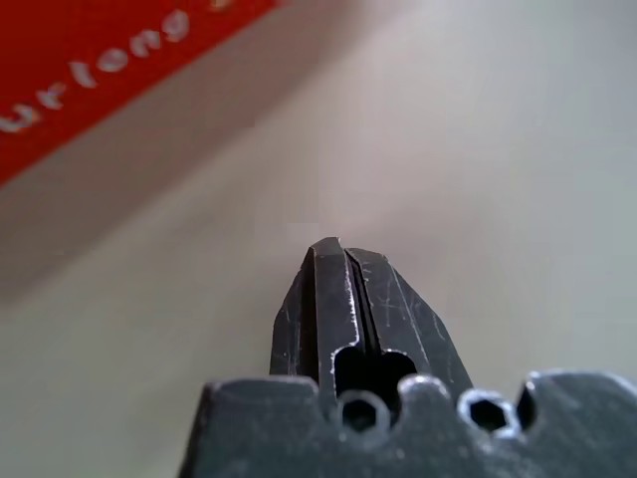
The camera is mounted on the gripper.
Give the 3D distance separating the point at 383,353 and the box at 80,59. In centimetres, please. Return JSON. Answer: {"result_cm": 10.4}
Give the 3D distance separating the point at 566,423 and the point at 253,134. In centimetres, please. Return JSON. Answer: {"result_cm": 10.8}
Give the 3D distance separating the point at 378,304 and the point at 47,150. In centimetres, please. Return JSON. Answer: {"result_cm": 10.8}
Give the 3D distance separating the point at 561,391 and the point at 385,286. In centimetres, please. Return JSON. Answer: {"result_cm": 3.1}
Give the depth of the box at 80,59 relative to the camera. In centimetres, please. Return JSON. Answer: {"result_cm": 10.1}
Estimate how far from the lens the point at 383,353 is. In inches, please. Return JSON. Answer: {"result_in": 2.4}
